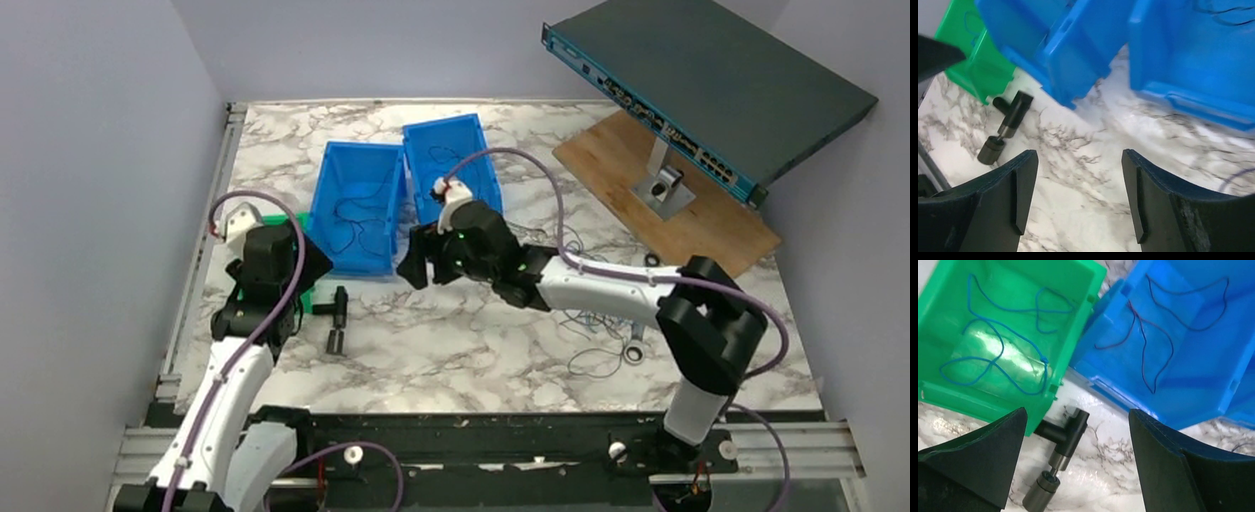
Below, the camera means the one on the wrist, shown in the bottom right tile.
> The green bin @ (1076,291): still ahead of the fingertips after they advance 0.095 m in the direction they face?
yes
